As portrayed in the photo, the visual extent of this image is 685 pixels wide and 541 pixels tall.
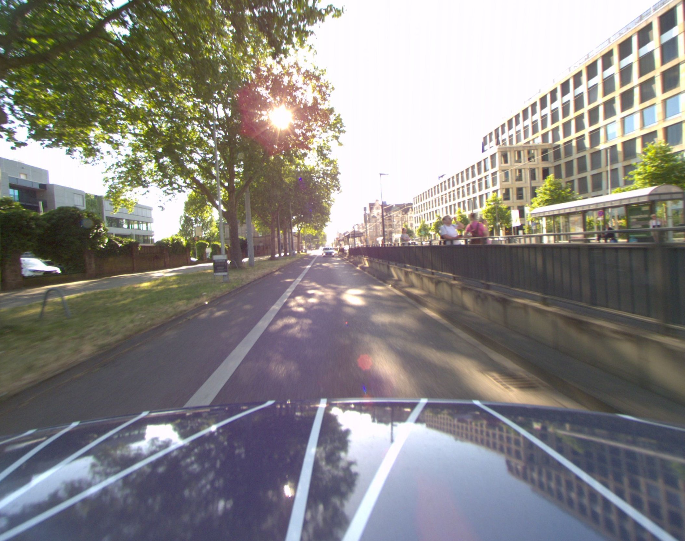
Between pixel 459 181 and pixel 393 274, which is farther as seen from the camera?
pixel 459 181

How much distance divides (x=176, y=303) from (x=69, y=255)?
14.7m

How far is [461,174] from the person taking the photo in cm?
7651

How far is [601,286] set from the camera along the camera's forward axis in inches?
128

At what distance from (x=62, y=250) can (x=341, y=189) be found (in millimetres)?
27418

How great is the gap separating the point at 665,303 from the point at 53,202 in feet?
247

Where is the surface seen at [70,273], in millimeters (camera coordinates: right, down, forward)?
(-17009, 176, 17476)

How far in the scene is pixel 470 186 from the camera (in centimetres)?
7277

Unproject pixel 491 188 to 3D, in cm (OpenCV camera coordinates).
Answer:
(3123, -1747, 6366)

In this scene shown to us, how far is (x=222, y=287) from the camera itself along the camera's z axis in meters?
11.9

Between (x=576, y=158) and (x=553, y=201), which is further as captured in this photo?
(x=576, y=158)

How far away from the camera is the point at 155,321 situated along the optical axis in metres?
6.42

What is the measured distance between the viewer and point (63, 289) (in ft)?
44.6

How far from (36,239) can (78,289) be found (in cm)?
417

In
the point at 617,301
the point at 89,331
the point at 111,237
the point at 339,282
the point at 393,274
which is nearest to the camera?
the point at 617,301

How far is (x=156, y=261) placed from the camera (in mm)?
25721

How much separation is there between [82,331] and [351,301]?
6.24 metres

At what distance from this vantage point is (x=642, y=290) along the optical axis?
2.87 metres

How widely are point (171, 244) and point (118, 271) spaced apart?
24.9 ft

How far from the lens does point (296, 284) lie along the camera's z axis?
13067 millimetres

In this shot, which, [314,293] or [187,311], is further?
[314,293]

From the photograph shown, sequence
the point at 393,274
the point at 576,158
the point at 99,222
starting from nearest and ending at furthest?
the point at 393,274, the point at 99,222, the point at 576,158

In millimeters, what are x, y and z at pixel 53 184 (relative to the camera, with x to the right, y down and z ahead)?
(-53778, -15914, 50706)
